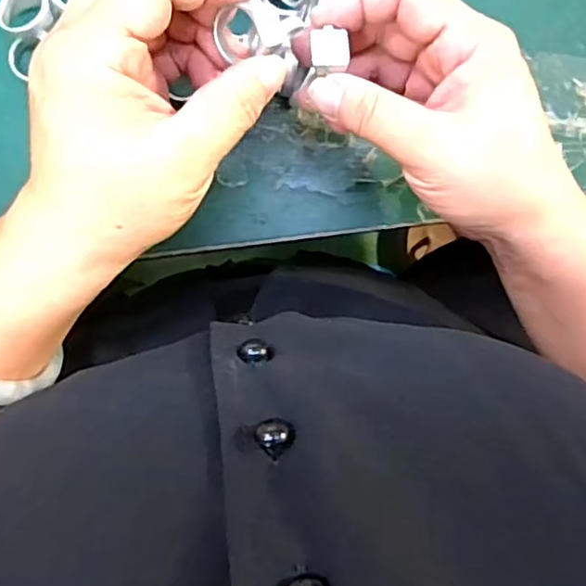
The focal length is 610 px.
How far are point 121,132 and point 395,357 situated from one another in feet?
0.395

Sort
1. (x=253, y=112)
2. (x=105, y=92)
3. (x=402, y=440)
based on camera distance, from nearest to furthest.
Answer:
(x=402, y=440) < (x=105, y=92) < (x=253, y=112)

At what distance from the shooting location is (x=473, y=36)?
0.209 m

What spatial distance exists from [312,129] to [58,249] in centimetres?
14.0

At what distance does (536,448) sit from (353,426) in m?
0.055

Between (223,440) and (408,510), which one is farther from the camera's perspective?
(223,440)

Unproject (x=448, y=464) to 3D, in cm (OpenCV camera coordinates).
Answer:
(4.5, 4.8, 17.2)

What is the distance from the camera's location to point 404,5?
21.5cm

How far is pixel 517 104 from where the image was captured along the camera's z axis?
210 mm

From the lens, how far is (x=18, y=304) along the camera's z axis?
0.739ft

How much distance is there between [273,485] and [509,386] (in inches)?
3.43

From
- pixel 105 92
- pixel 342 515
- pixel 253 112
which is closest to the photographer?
pixel 342 515

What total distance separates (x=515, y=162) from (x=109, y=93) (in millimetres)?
142

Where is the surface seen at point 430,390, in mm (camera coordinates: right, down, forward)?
(46, 31, 198)

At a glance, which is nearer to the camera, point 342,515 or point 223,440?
point 342,515

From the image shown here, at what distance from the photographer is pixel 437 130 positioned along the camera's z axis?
0.703 feet

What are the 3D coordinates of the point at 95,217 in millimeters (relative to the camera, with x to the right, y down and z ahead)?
(-66, -27, 215)

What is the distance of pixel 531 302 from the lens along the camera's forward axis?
259 millimetres

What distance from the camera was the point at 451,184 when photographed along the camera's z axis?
0.218 m

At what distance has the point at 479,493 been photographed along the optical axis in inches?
6.47

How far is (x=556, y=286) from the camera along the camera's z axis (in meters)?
0.238

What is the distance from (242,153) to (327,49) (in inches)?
3.33

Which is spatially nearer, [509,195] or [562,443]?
[562,443]
